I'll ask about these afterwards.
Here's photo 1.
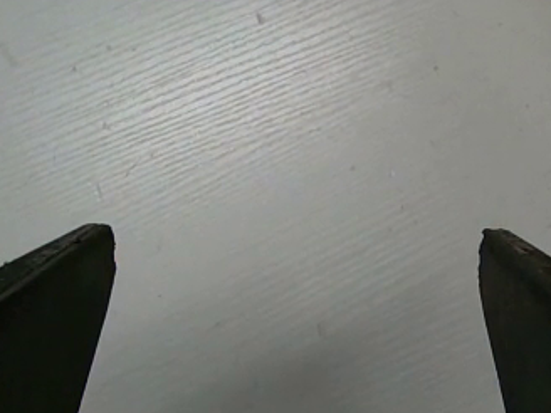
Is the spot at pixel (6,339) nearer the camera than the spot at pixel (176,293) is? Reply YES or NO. YES
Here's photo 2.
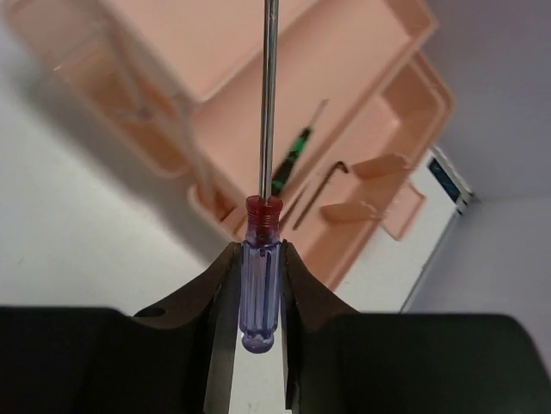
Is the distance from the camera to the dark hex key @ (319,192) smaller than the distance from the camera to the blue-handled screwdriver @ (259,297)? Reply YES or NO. NO
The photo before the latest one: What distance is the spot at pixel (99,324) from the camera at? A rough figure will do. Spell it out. fifteen centimetres
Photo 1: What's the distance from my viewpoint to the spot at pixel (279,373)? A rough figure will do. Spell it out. thirty-two centimetres
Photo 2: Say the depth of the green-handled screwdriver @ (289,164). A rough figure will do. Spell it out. thirty-seven centimetres
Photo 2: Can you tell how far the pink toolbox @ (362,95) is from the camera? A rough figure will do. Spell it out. forty-three centimetres
